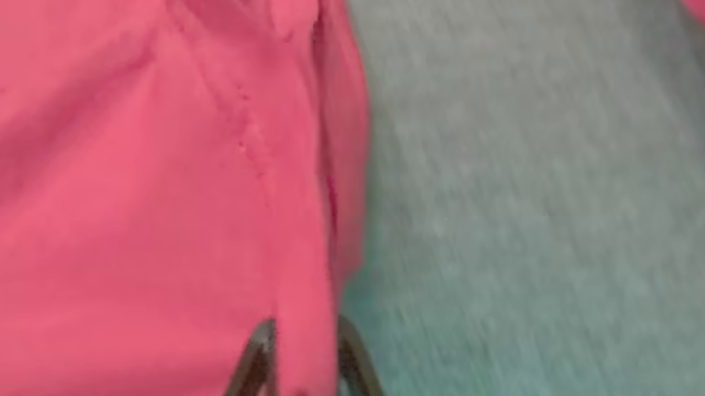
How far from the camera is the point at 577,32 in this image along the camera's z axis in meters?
0.159

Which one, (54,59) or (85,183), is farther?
(54,59)

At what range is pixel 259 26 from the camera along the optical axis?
143mm

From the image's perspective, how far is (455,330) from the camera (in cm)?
12.5

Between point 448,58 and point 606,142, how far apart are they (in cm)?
3.8

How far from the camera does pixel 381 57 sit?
15.8 cm

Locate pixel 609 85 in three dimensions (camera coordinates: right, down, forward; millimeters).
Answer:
(53, -23, 151)

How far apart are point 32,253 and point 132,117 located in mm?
35

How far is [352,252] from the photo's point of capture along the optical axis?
129mm

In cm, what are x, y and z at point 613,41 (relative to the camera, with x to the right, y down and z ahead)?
(5.6, -3.3, 15.7)

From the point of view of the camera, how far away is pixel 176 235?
12.6 centimetres

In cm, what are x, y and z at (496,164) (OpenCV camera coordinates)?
(2.9, -0.6, 14.2)

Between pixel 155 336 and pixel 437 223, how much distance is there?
0.191 ft

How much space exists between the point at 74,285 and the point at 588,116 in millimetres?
109

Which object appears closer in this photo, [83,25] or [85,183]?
[85,183]

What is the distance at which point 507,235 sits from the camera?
0.134 meters

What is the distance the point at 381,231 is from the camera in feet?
0.443

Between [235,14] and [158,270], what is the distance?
2.22 inches

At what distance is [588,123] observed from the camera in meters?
0.146

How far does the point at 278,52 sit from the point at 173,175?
32 millimetres

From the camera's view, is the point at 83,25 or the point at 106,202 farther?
the point at 83,25
